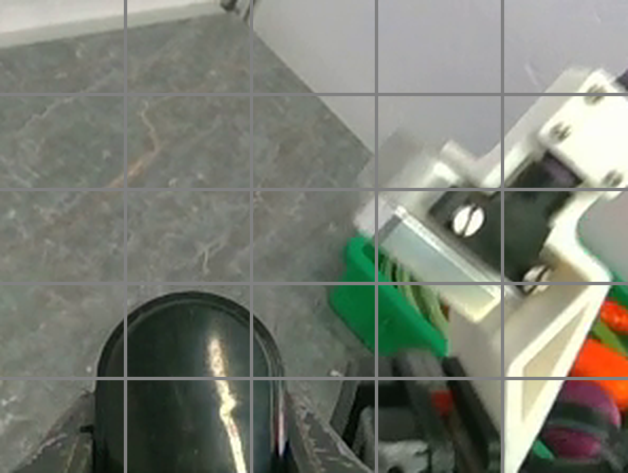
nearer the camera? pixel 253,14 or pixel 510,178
Between pixel 253,14 and pixel 510,178, the one closer to the camera is pixel 510,178.
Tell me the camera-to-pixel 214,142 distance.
Pixel 214,142 sits 720 mm from the camera.
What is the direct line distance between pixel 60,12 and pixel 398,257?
Between pixel 60,12 and pixel 398,257, the distance is 641 mm.
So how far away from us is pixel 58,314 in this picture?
The z-distance from the camera to pixel 58,314 is 526 mm.
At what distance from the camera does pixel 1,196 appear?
In camera coordinates, pixel 1,196 has a depth of 569 mm.
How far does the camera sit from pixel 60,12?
The range from the camera to pixel 60,12 is 739 mm.
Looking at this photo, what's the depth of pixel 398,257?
The range from the camera to pixel 398,257 is 184 mm.
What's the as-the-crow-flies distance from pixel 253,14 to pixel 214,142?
The real-world distance between pixel 253,14 and pixel 214,142 is approximately 262 mm.
